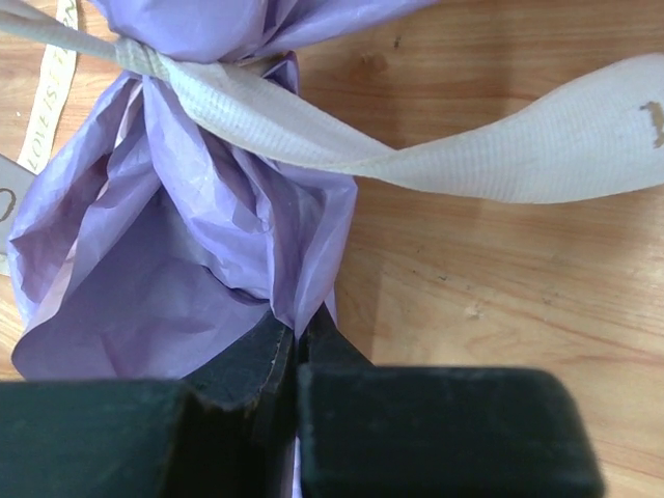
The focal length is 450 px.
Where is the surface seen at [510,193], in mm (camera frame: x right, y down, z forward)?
(37, -11, 92)

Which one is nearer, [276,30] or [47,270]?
[276,30]

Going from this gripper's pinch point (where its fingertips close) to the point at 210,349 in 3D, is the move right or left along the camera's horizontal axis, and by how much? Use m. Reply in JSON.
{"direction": "left", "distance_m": 0.032}

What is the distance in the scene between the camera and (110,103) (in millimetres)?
120

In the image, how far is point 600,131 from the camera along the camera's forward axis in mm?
86

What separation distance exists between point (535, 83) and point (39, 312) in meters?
0.156

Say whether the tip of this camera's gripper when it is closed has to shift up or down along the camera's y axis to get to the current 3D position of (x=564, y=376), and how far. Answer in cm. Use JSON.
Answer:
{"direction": "down", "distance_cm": 2.0}

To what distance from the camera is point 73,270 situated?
0.133 metres

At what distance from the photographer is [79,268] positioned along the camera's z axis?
13.3 cm

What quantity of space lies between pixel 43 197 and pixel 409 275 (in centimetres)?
11.5

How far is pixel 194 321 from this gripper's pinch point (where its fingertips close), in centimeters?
3.9

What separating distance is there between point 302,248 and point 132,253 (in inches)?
2.72

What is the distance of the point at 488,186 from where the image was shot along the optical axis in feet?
0.298

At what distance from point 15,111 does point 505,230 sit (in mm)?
286

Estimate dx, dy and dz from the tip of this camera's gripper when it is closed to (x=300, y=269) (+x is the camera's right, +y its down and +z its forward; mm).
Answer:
(2, -12, -32)

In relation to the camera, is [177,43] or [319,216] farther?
[319,216]

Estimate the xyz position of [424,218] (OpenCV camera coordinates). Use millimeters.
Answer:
(29, -10, 143)

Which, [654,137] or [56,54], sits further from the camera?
[56,54]

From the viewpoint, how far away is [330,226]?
4.57 inches

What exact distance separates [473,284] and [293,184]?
0.212 ft

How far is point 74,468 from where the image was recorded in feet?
0.098

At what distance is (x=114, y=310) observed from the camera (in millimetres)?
147

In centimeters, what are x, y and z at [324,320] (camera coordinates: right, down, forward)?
(-0.2, 1.8, 11.3)

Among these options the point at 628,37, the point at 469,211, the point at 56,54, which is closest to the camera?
the point at 628,37

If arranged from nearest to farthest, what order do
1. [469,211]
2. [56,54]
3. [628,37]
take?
1. [628,37]
2. [469,211]
3. [56,54]

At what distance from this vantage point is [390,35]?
13.5 centimetres
